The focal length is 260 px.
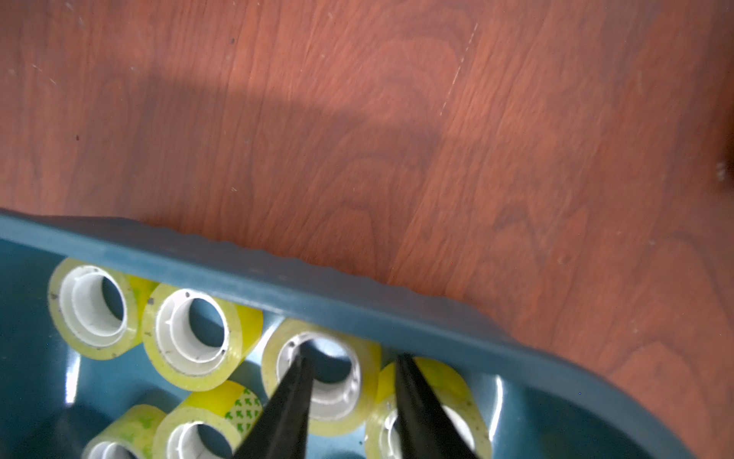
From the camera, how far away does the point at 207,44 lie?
11.7 centimetres

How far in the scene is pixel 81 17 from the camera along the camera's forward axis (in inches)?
4.84

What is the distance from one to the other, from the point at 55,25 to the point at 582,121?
0.24 m

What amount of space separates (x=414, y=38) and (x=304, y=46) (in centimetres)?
4.7

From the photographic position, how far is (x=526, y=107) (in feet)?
0.34

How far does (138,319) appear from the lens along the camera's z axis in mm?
115

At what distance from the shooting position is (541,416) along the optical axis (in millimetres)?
98

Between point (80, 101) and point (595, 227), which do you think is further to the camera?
point (80, 101)

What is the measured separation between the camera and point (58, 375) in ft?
0.45

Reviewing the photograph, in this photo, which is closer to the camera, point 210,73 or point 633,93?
point 633,93

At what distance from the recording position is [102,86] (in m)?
0.12

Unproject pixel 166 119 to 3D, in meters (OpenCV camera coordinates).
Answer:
(-0.092, -0.048, 0.123)

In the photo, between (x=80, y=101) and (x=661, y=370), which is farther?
(x=80, y=101)

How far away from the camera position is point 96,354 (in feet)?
0.39

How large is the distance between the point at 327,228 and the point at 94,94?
0.429ft

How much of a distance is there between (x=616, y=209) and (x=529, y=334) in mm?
58

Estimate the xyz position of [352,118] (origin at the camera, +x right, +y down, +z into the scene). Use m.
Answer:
(-0.002, -0.044, 0.112)
